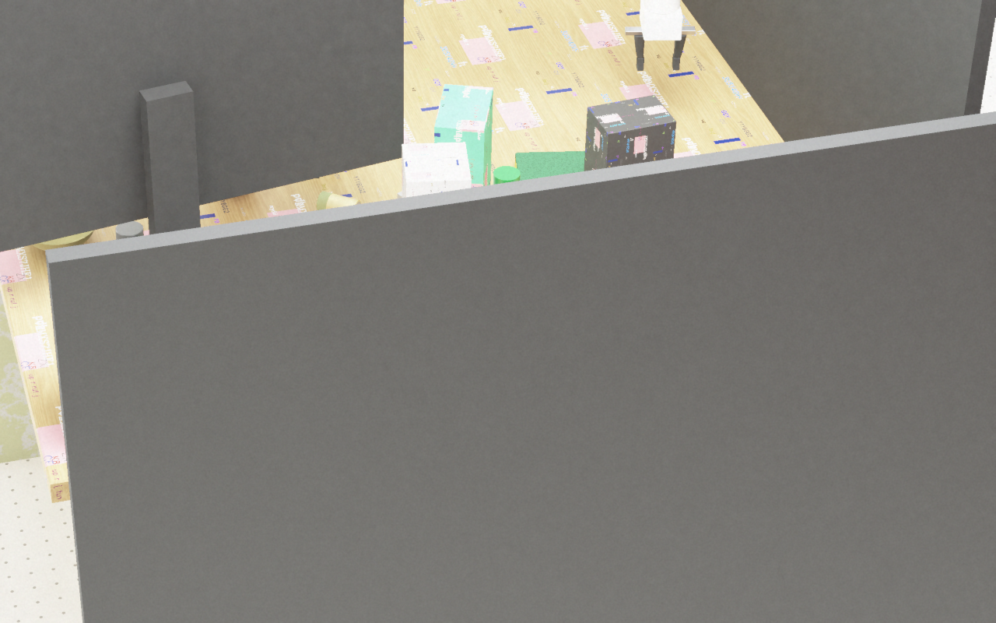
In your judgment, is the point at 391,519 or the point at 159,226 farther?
the point at 159,226

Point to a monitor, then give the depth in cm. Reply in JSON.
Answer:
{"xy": [186, 105], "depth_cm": 280.7}

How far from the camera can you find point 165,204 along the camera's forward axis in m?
2.87

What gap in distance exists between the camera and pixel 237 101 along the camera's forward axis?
9.406 ft

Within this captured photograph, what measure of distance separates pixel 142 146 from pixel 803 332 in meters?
0.85

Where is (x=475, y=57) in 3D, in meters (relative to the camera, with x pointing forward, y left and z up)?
(3.426, 0.031, 0.348)

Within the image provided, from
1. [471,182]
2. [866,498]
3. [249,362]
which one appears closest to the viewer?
[249,362]

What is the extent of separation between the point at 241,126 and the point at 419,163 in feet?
0.71

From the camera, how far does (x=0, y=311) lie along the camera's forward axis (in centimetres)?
372.7

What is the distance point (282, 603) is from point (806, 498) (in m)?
0.55

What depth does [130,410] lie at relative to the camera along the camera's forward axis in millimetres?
2228

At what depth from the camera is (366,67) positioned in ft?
9.58

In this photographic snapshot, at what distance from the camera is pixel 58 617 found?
361.5cm

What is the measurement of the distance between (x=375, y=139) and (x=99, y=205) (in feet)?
1.13

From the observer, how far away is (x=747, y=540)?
255.6 cm

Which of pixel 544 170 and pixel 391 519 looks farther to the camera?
pixel 544 170

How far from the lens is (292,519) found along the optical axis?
235.9 centimetres

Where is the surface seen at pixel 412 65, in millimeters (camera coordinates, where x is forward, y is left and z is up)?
(3406, 116, 335)
